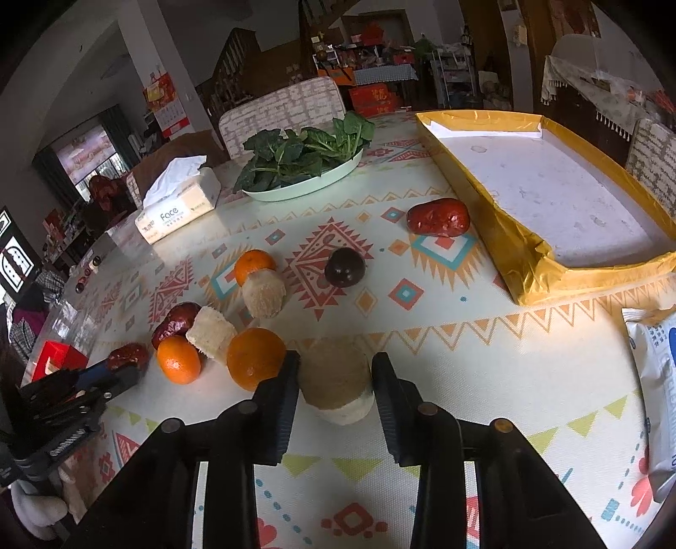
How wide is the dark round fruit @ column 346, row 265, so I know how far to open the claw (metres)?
Around 0.024 metres, I'd say.
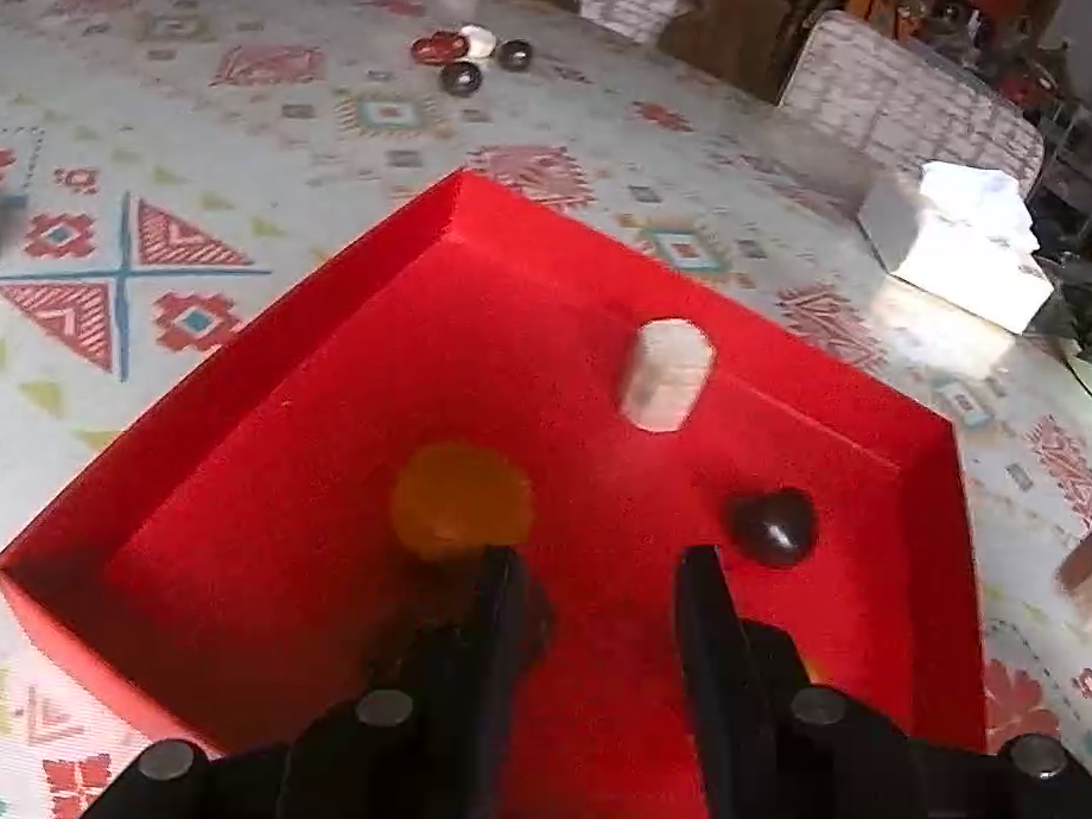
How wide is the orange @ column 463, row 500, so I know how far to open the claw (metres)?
Around 0.035 metres, I'd say.
